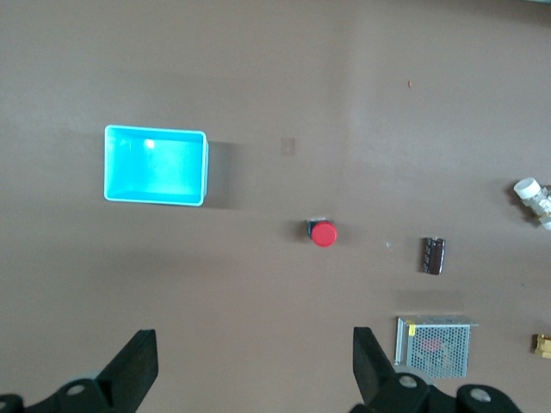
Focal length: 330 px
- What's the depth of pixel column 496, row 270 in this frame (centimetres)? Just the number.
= 60.6
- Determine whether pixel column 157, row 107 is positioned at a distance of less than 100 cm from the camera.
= yep
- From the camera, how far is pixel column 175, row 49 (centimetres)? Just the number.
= 53.2
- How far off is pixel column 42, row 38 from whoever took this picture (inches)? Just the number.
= 20.4
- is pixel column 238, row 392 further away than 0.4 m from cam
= yep
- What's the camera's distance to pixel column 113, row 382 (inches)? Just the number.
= 4.5
